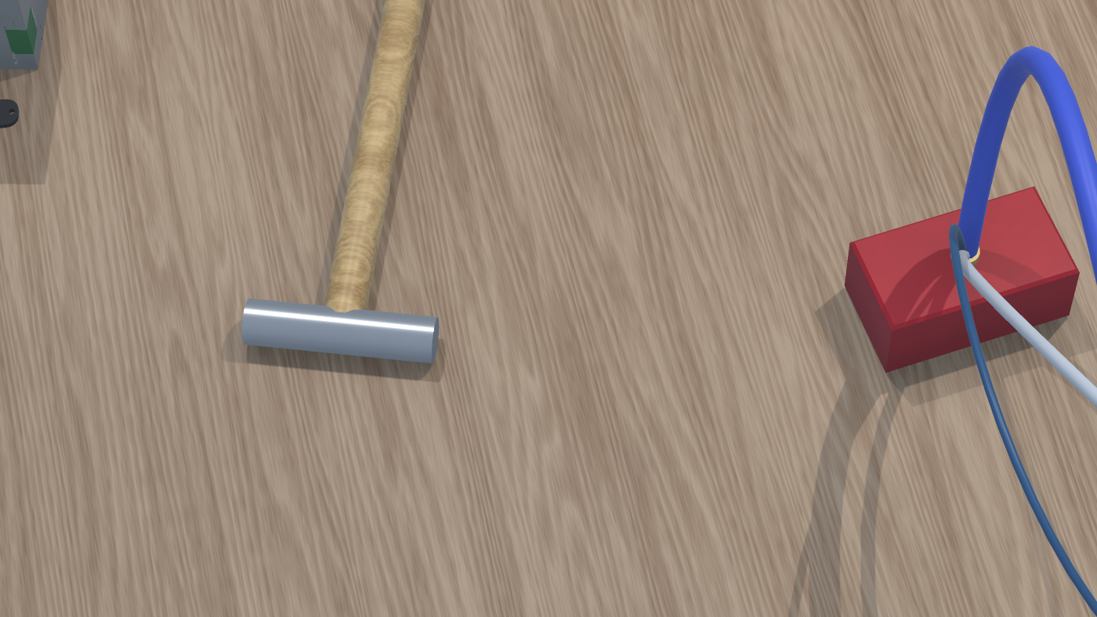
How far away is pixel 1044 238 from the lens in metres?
1.648

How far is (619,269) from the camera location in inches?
67.04

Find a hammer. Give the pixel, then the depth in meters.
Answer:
[360,228], 1.692 meters

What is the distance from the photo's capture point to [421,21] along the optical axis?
1.802 metres

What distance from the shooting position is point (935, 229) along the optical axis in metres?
1.653

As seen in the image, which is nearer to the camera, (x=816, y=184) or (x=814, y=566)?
(x=814, y=566)

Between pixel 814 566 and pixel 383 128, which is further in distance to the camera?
pixel 383 128

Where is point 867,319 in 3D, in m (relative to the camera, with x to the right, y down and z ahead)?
(0.183, 0.006, 1.663)

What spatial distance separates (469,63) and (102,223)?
0.806 feet

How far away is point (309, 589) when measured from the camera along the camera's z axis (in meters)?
1.598

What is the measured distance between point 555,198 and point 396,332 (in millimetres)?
143

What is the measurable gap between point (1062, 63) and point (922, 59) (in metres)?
0.085

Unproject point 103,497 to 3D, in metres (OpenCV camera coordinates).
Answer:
(-0.250, 0.106, 1.630)

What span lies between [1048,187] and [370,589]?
0.474 m

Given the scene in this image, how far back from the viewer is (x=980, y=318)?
164.4cm

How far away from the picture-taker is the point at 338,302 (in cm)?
166.5

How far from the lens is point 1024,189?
5.470 feet
